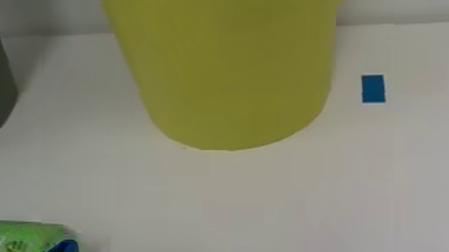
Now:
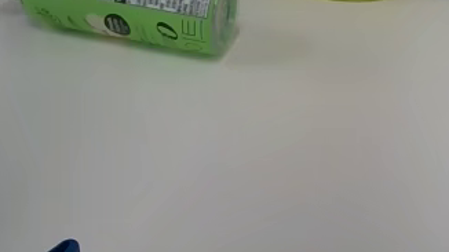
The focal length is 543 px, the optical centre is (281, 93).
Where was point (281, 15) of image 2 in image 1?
[160, 204]
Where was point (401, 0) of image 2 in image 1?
[321, 126]
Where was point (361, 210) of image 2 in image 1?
out of view
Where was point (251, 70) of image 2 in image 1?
out of view
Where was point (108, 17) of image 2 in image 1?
out of view
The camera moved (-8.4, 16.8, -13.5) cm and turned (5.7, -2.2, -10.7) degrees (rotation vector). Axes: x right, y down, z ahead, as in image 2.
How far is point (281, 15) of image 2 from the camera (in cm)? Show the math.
Same point in image 1: (160, 204)
Lens distortion: small
Without the rotation = (160, 204) rotated by (-5.7, 2.2, 10.7) degrees = (155, 237)
Disparity in y = 237 - 15 = 222 px
Pixels from centre = 237 - 93 = 144 px
Depth = (focal length × move down - pixels from centre × move ahead) / disparity = (543 × 16.8 - 144 × (-13.5)) / 222 = (9122.4 - (-1944)) / 222 = 11066.4 / 222 = 49.8 cm
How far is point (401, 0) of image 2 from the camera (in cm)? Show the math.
Same point in image 1: (321, 126)
Lens distortion: small
Without the rotation = (321, 126) rotated by (-5.7, 2.2, 10.7) degrees = (331, 190)
Disparity in y = 190 - 0 = 190 px
Pixels from centre = 190 - 93 = 97 px
Depth = (focal length × move down - pixels from centre × move ahead) / disparity = (543 × 16.8 - 97 × (-13.5)) / 190 = (9122.4 - (-1309.5)) / 190 = 10431.9 / 190 = 54.9 cm
